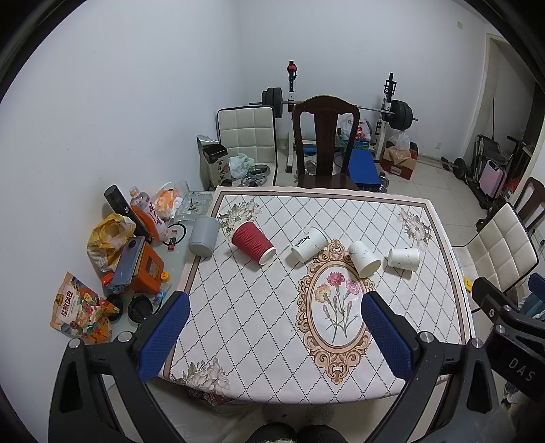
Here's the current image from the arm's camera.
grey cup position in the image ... column 204, row 236
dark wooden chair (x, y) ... column 325, row 143
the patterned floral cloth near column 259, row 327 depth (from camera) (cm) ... 47.1
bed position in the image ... Bed not visible.
